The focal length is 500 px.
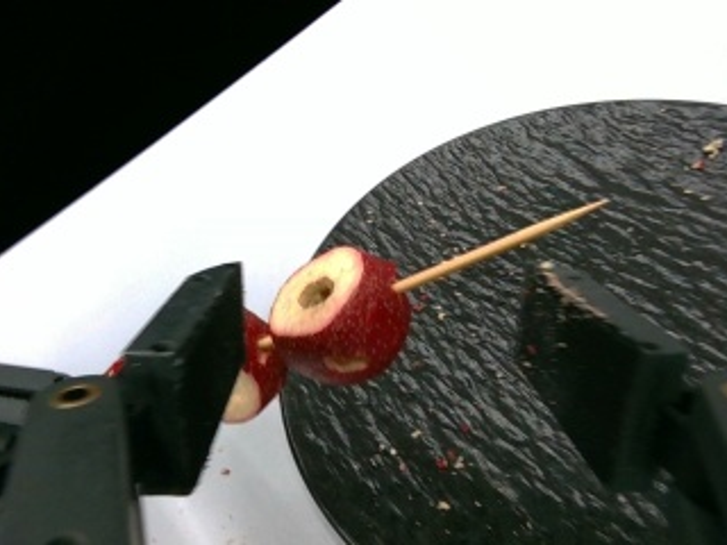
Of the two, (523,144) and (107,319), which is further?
(107,319)

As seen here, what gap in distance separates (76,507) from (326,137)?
0.322 meters

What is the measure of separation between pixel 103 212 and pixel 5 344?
13.4 centimetres

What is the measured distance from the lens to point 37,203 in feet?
1.899

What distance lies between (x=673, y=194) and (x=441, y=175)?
0.094m

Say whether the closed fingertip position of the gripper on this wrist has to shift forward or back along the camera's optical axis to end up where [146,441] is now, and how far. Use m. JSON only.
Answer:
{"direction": "back", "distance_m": 0.044}

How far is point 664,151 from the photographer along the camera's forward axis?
197 millimetres

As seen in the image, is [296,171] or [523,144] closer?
[523,144]

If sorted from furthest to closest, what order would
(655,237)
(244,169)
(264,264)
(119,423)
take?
(244,169), (264,264), (655,237), (119,423)

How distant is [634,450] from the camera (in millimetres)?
75

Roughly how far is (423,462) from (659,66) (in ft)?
0.783

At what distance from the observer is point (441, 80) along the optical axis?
339mm

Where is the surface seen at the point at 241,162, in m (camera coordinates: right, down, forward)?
(-0.092, -0.084, 0.372)

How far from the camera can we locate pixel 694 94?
0.774 ft

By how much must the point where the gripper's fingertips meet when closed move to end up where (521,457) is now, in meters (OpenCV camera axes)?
(0.041, 0.048, 0.034)

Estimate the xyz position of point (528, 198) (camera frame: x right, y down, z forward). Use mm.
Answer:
(71, -32, 214)

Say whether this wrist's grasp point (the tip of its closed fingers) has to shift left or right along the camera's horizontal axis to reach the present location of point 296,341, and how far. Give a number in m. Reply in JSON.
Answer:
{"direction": "left", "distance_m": 0.019}

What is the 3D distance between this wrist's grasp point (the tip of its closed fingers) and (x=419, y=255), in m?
0.107

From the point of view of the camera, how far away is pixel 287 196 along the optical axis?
0.313m

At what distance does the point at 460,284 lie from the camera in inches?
7.87

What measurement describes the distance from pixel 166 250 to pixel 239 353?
25.8cm

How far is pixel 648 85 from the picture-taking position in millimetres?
253

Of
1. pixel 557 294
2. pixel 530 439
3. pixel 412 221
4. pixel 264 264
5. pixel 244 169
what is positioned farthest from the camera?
pixel 244 169

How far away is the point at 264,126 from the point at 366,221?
0.213 m

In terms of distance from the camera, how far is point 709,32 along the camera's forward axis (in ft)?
0.859

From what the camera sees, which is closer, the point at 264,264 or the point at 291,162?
the point at 264,264

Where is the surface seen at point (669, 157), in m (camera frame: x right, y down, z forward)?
(0.119, -0.045, 0.194)
